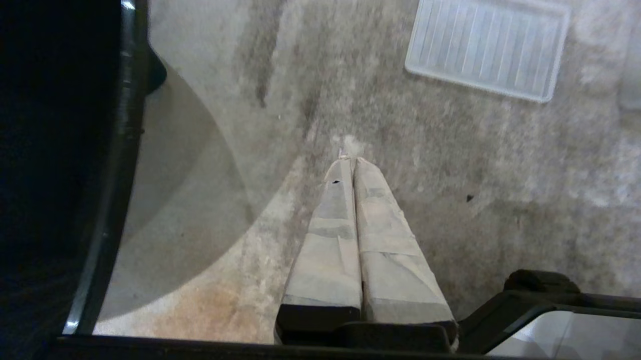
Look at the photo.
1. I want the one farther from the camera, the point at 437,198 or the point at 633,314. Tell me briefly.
the point at 437,198
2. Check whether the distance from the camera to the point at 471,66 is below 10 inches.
No
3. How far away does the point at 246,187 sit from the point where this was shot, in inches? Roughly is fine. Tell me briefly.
Depth: 23 inches.
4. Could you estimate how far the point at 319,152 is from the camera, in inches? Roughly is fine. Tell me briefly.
I'd estimate 23 inches.
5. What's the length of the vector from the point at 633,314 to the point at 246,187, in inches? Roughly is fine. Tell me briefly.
21 inches
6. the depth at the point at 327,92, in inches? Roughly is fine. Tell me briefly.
Maybe 23 inches.
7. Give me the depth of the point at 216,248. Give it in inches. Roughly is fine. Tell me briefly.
The camera is 23 inches from the point at 216,248.
